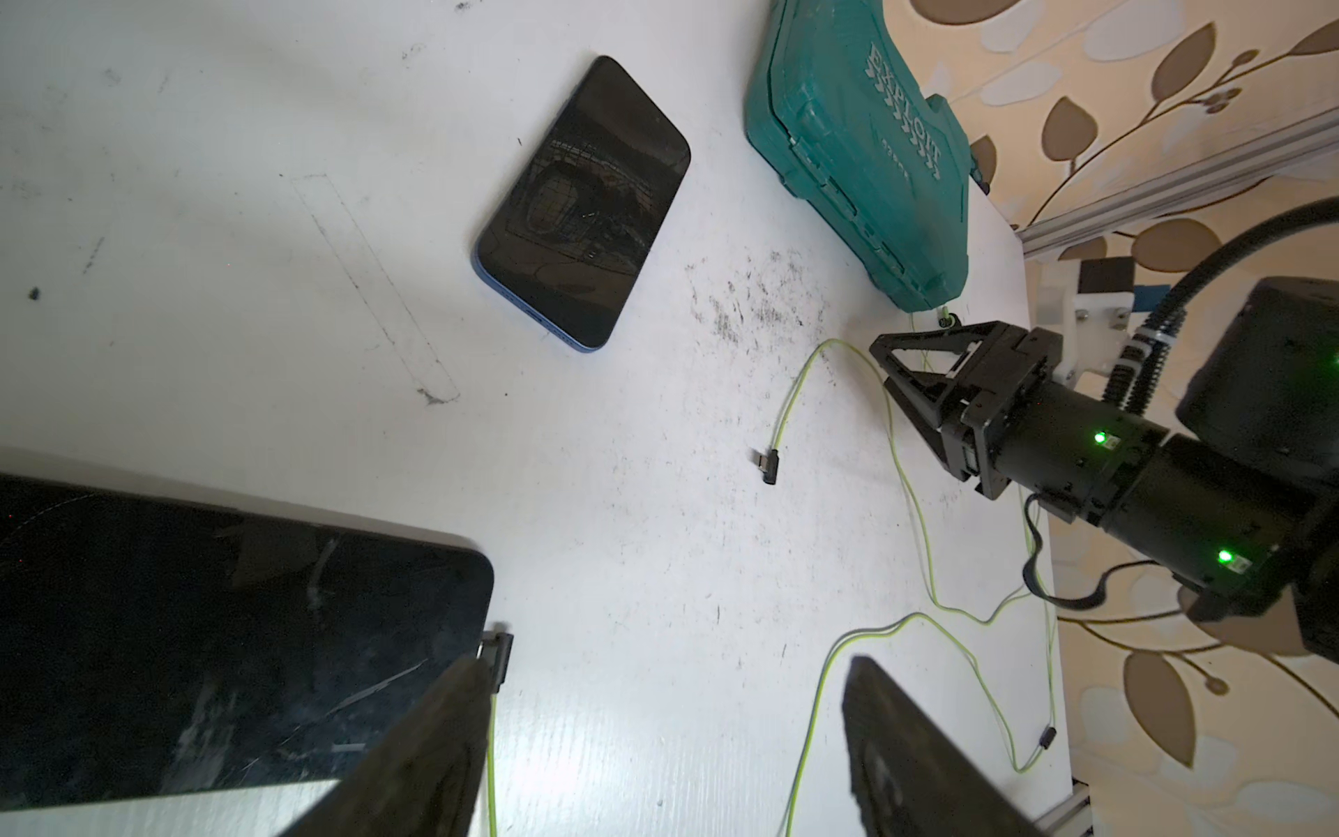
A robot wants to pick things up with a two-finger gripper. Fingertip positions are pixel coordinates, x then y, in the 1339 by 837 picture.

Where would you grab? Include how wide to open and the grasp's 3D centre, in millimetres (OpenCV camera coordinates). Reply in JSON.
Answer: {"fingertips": [[520, 129], [659, 259]], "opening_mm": 90, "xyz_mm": [-38, -106, 245]}

